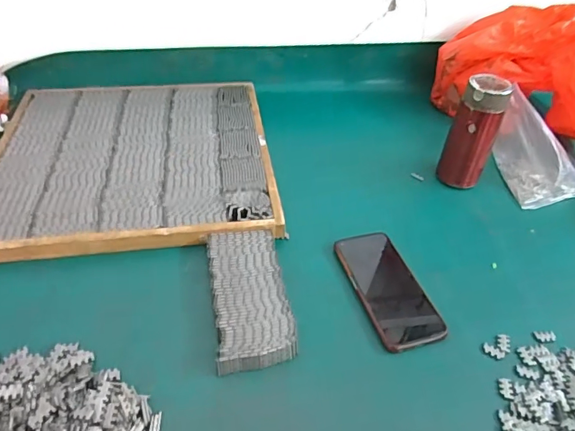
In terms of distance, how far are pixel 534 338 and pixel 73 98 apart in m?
0.776

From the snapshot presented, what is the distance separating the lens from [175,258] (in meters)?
0.571

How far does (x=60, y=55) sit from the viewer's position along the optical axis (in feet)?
2.717

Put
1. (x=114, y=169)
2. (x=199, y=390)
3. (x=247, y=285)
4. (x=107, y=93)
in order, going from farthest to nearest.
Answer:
(x=107, y=93) > (x=114, y=169) > (x=247, y=285) > (x=199, y=390)

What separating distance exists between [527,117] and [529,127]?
1.6 cm

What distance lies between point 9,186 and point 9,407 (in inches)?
12.55

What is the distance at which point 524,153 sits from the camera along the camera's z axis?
72.0cm

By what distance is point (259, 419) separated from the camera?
42.9 cm

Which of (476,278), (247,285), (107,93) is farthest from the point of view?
(107,93)

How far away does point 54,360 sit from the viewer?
453 mm

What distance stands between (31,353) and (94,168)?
27.9 cm

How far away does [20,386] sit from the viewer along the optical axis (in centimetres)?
42.4

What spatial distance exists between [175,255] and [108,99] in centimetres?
36.9

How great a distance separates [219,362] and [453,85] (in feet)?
2.138

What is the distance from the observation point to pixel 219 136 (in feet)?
2.381

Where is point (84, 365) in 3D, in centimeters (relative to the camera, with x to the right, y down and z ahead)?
(-19.9, 14.7, 45.2)

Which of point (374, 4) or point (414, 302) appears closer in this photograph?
point (414, 302)

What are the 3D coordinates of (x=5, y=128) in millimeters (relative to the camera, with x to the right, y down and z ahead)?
(-439, -136, 717)

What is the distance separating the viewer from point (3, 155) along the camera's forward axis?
2.176ft

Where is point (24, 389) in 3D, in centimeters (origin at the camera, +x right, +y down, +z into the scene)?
(-24.1, 15.9, 42.2)

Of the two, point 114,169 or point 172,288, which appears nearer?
point 172,288

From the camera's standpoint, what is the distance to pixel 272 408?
1.433ft

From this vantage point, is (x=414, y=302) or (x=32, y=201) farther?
(x=32, y=201)
